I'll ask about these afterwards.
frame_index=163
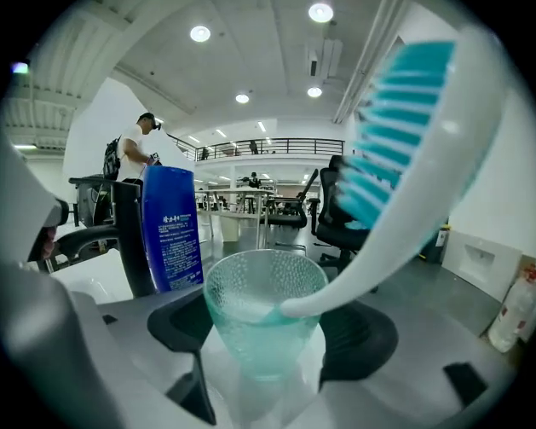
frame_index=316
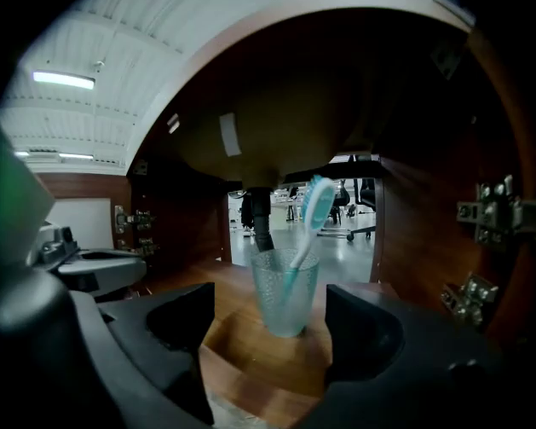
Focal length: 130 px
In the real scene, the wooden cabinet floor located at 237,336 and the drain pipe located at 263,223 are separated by 0.19 metres, point to point.
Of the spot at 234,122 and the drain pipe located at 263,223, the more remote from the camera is the drain pipe located at 263,223.
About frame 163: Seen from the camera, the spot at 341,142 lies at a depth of 4.87 metres.
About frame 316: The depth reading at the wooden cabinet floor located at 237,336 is 0.12 metres.
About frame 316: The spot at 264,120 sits 0.14 metres from the camera.
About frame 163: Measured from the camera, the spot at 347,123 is 4.32 metres away.
